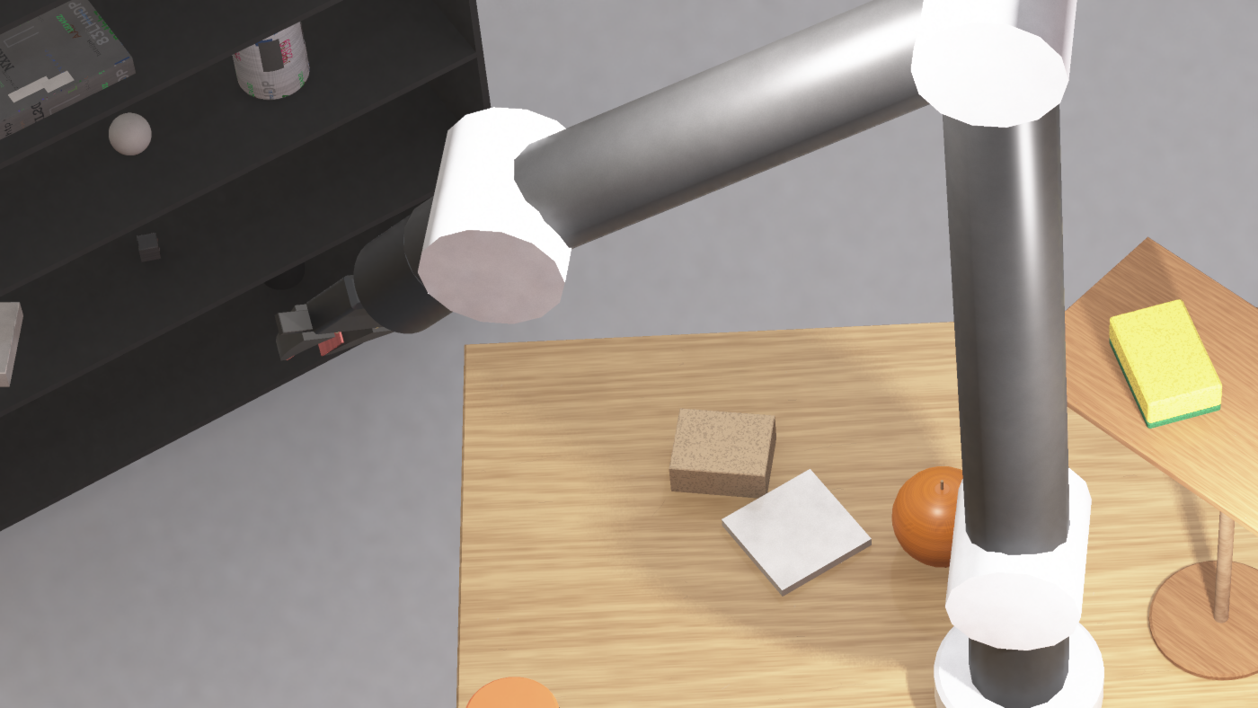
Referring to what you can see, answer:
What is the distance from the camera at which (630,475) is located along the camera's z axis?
11.923 ft

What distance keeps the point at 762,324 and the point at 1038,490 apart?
1542mm

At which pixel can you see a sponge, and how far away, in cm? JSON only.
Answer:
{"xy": [1164, 364], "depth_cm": 327.1}

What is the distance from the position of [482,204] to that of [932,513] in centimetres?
66.8

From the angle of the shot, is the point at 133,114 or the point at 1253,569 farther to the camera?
the point at 133,114

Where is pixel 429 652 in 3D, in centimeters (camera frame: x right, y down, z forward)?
(-20.1, 30.1, 450.6)

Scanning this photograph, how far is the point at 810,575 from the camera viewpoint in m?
3.552

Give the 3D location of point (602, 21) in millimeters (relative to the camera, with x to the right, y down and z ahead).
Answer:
(-30, -375, 5029)

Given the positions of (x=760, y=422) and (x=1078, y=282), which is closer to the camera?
(x=760, y=422)

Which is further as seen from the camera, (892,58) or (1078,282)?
(1078,282)

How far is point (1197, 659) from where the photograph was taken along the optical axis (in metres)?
3.476

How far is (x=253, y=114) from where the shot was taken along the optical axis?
4.510 metres

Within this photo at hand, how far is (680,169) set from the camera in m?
2.936

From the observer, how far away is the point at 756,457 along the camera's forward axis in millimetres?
3597

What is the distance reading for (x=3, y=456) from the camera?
4.690 m

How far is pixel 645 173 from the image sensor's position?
294.3 centimetres

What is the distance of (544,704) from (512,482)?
0.336 metres

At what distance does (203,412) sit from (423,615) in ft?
1.176
